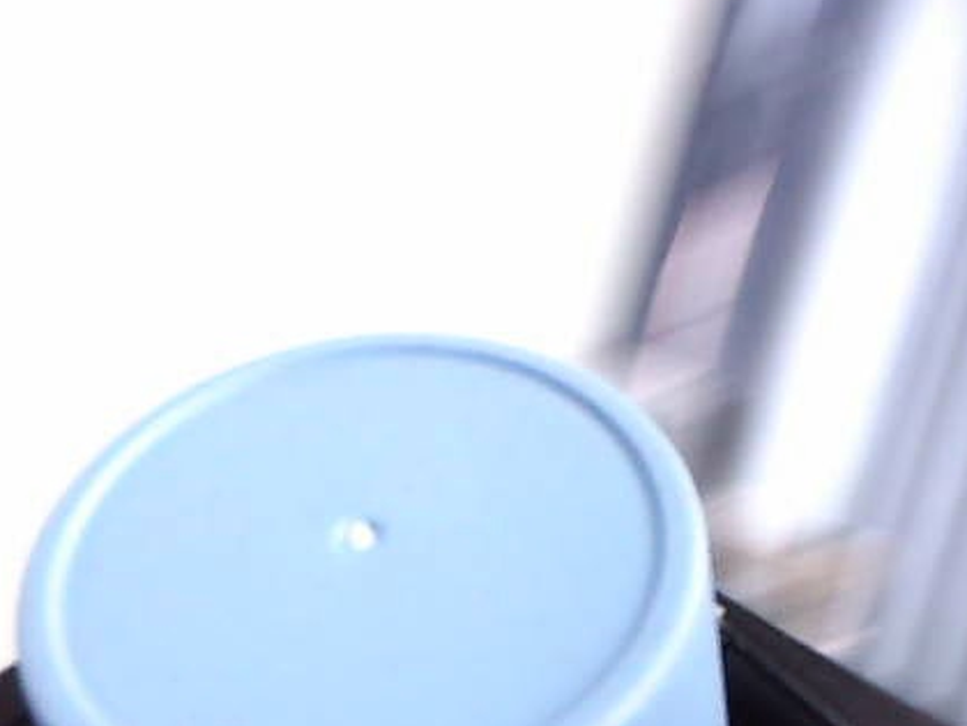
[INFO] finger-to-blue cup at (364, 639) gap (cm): 5
